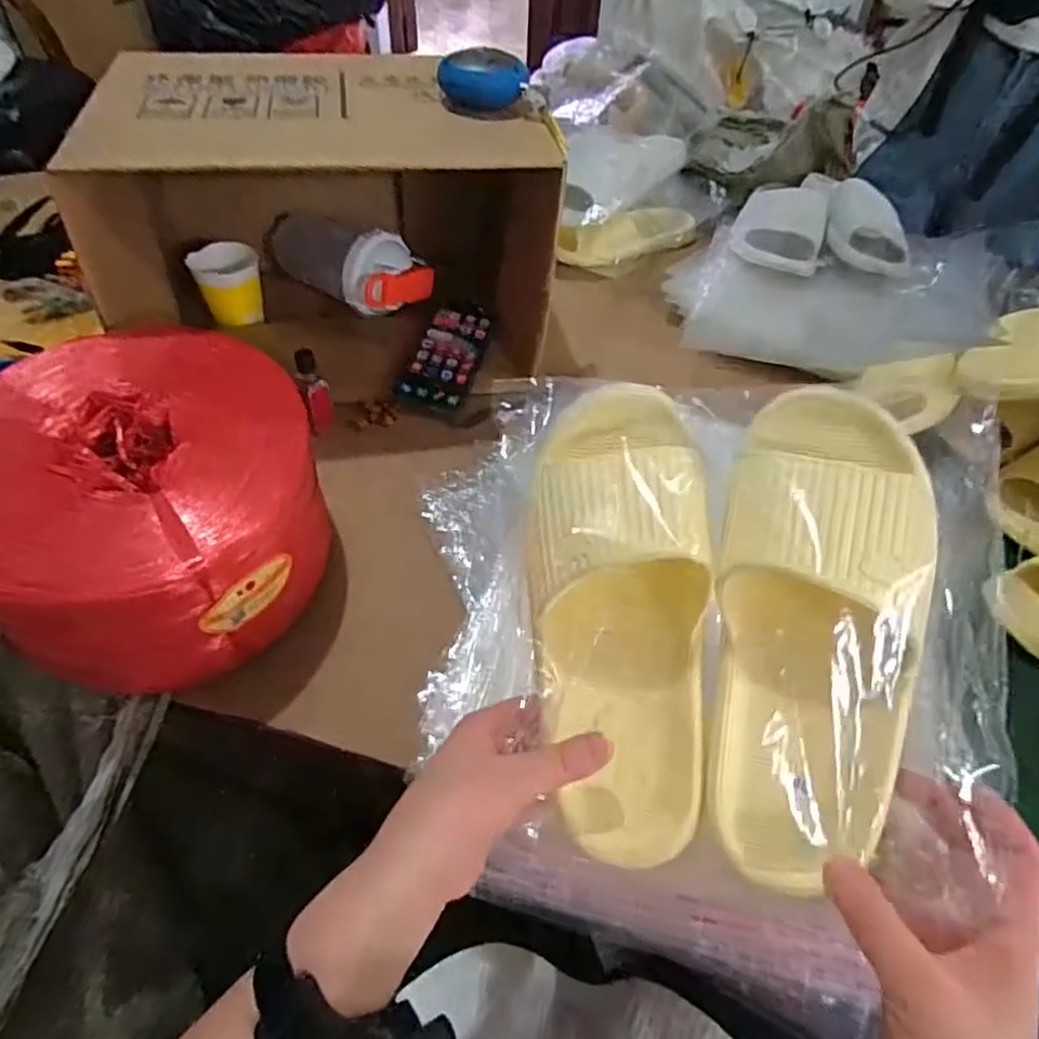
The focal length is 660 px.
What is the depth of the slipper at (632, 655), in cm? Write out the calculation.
Edge pixels: (623, 383), (623, 868)
Actual span parallel to the image plane ~ 26.4 cm
Apparent span = 868 - 383 = 485 px
Distance = focal length * actual span / apparent span = 660 * 26.4 / 485 = 35.9 cm
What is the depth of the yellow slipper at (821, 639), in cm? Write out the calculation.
Edge pixels: (850, 392), (786, 892)
Actual span parallel to the image plane ~ 26.2 cm
Apparent span = sqrt((850 - 786)**2 + (892 - 392)**2) = 504 px
Distance = focal length * actual span / apparent span = 660 * 26.2 / 504 = 34.3 cm
